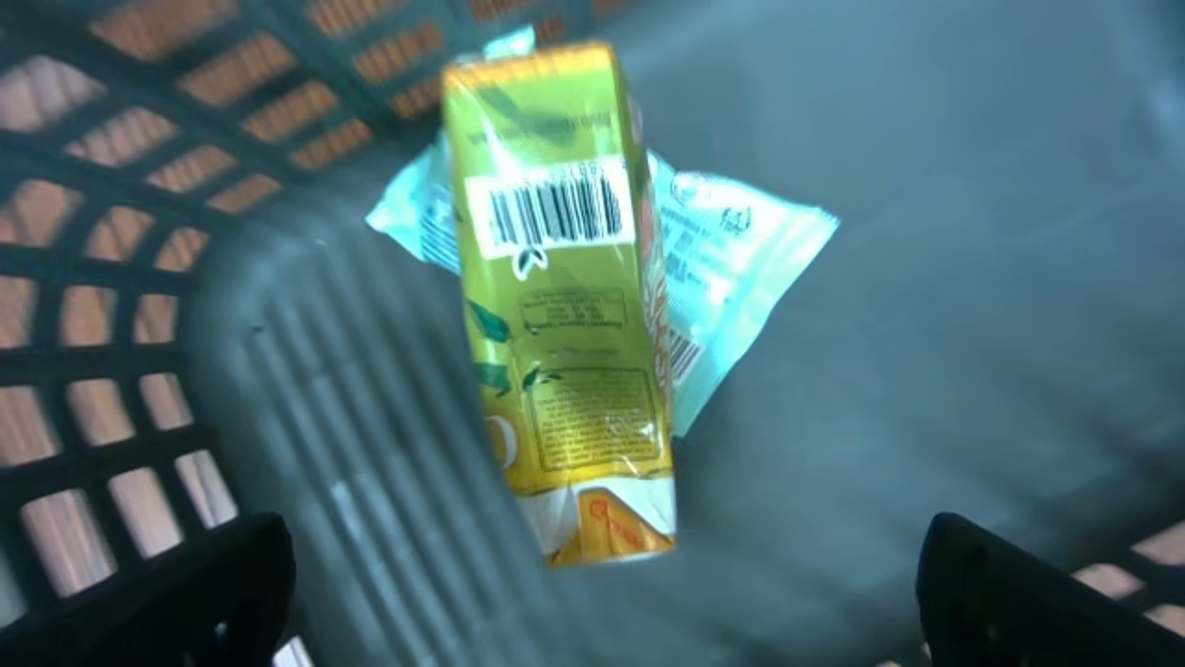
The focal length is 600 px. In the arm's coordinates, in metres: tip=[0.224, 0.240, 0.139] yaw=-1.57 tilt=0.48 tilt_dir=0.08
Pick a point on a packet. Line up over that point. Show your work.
Packet: pixel (558, 225)
Going straight down, the gripper lands at: (601, 465)
Gap right in the picture: about -0.010 m
Gap up in the picture: about 0.061 m
Picture right, in the arm's axes = (cos(yaw), sin(yaw)) = (cos(-1.57), sin(-1.57)) = (0.001, -1.000)
Picture up, in the arm's axes = (-sin(yaw), cos(yaw)) = (1.000, 0.001)
Move = gap right * picture right + gap up * picture up = -0.010 * (0.001, -1.000) + 0.061 * (1.000, 0.001) = (0.061, 0.010) m
Target = tip + move = (0.224, 0.240) + (0.061, 0.010) = (0.285, 0.250) m
Distance to move = sqrt(0.061^2 + 0.010^2) = 0.062 m
Lined up before the move (within 0.02 m)? 0.062 >= 0.02, so no
